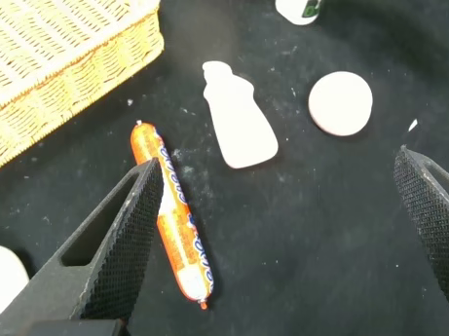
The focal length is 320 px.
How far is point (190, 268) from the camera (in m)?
0.250
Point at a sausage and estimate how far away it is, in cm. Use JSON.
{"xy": [170, 219], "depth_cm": 26.2}
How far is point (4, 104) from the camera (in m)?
0.237
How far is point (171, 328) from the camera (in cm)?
25.4
